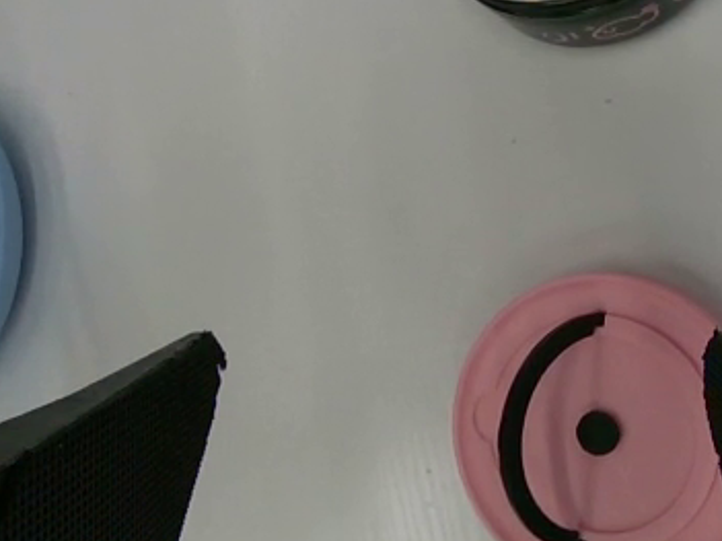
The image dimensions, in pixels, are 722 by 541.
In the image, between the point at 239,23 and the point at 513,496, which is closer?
the point at 513,496

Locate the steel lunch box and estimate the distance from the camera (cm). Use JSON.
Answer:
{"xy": [640, 11], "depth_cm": 28.5}

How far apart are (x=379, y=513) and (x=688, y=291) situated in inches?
6.68

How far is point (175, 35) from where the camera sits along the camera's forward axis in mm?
452

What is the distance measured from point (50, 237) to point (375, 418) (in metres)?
0.24

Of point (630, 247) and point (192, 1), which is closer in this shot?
point (630, 247)

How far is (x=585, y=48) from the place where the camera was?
324 millimetres

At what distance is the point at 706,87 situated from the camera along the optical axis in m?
0.30

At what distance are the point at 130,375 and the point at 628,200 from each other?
23.8 centimetres

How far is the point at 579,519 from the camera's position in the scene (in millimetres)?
304

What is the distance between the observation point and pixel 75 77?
19.49 inches

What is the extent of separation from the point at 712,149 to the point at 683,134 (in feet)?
0.04

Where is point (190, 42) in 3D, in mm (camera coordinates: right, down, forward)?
(-91, -124, 446)

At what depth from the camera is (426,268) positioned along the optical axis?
0.36m

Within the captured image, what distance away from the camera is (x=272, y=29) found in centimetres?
41.6

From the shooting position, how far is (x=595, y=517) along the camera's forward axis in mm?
300

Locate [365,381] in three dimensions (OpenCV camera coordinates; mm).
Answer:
(3, 51, 376)

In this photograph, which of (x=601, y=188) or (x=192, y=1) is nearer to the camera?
(x=601, y=188)
